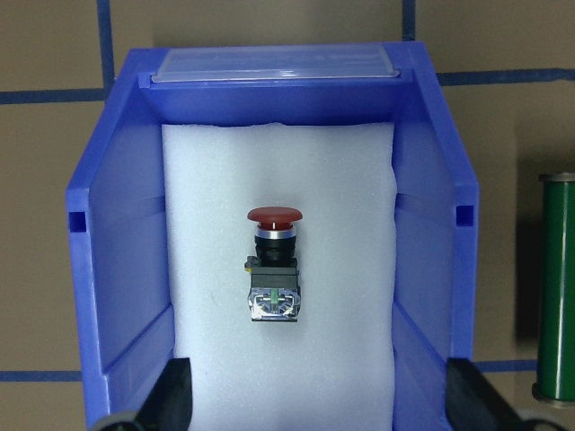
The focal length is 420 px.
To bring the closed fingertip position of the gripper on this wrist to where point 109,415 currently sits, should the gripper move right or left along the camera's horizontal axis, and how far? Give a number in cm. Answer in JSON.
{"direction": "left", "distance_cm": 10.8}

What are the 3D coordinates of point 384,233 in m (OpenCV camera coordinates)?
(0.071, 0.012, 0.312)

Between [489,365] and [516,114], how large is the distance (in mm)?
211

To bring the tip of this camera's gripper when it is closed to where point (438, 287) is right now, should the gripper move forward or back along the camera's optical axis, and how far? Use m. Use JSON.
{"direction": "forward", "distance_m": 0.064}

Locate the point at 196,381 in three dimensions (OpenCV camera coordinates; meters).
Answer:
(-0.073, 0.129, 0.327)

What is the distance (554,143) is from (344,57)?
0.193 metres

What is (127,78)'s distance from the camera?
0.262 metres

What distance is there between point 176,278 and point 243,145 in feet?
0.373

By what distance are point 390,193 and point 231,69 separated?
142mm

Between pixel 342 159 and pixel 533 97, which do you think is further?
pixel 533 97

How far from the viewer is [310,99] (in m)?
0.280

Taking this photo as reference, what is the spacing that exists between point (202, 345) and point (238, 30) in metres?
0.247

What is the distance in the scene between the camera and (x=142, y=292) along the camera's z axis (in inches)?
10.65

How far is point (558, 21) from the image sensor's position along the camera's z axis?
32.3cm

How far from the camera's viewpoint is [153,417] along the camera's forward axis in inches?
4.33

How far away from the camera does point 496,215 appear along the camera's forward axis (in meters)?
0.340

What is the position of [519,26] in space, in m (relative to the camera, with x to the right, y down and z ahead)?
(0.180, -0.149, 0.324)

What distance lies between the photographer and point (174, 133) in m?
0.305

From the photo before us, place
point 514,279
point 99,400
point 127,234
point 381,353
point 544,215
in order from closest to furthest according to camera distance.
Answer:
point 99,400, point 127,234, point 544,215, point 381,353, point 514,279

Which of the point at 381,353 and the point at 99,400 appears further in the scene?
the point at 381,353

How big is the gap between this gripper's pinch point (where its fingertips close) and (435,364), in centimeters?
9.4

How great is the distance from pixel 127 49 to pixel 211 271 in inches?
7.38

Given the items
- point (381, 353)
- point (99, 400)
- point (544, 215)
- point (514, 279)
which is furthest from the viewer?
point (514, 279)

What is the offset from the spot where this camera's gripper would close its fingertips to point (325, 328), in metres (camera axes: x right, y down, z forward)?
(0.015, 0.028, 0.162)

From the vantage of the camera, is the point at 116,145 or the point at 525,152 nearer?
the point at 116,145

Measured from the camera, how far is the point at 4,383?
0.363 m

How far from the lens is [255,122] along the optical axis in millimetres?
306
